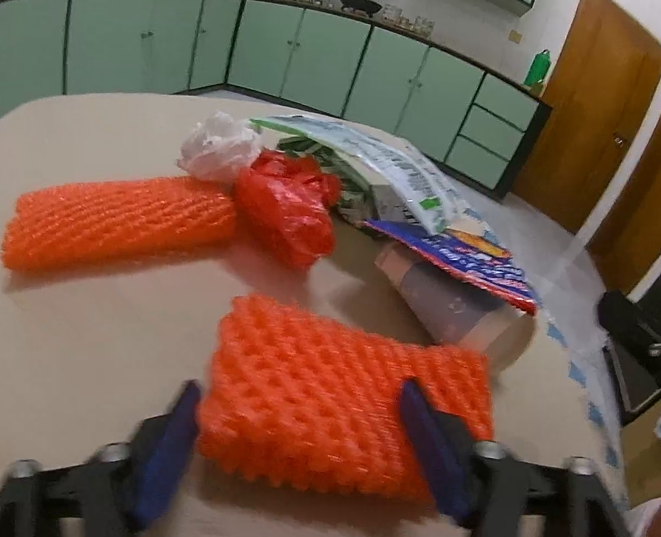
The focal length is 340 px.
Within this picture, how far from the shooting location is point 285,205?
0.557 ft

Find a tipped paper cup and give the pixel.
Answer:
(452, 304)

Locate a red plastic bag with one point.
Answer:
(290,215)

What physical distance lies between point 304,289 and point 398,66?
2.081m

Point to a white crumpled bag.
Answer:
(220, 146)

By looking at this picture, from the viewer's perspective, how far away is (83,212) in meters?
0.135

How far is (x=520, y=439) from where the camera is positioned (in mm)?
145

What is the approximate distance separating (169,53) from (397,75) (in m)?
1.344

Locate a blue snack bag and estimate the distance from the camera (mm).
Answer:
[463, 254], 177 mm

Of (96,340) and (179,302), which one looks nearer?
(96,340)

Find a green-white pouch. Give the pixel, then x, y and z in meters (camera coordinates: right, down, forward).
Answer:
(390, 165), at (0.037, -0.062, 0.199)

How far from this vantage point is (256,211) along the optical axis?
0.590ft

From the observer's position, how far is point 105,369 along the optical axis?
0.111 meters

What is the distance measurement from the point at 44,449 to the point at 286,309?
11.0cm

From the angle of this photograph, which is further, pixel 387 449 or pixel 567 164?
pixel 567 164

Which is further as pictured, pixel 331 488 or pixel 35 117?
pixel 35 117

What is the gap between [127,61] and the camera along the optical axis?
1.257 metres

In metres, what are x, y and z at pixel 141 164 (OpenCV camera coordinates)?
(-0.144, -0.084, 0.227)

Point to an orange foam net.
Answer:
(346, 388)

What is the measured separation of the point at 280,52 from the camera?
1.951 metres

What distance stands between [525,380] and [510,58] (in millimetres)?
2625

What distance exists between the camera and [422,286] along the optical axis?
0.171 m

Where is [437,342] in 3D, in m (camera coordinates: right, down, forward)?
(0.056, 0.037, 0.167)
